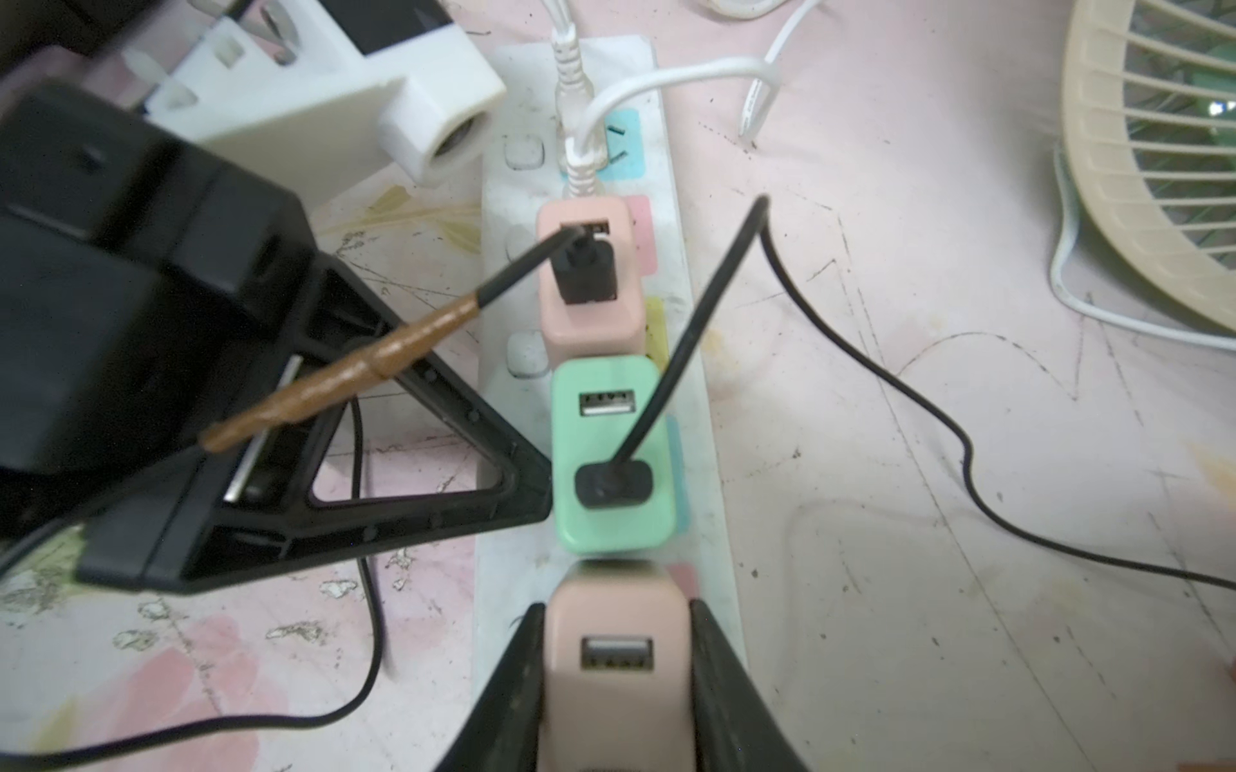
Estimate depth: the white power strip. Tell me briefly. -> It's roughly 5.1 in from the lens.
